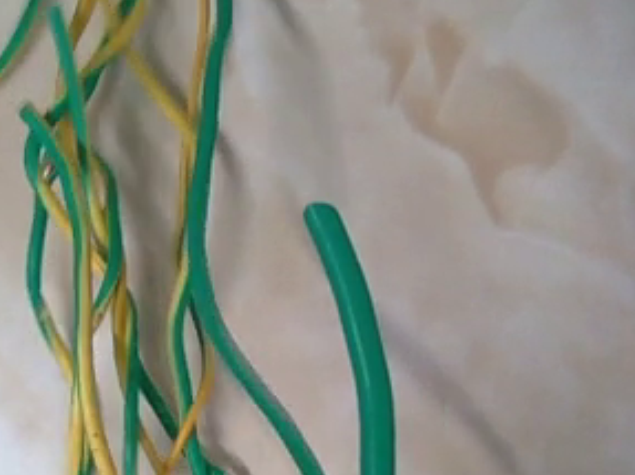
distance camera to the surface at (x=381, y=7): 7.5 in.
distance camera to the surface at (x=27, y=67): 7.4 in.
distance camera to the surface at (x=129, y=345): 7.0 in.
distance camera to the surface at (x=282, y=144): 7.3 in.
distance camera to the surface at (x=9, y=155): 7.3 in.
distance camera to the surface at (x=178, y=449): 6.9 in.
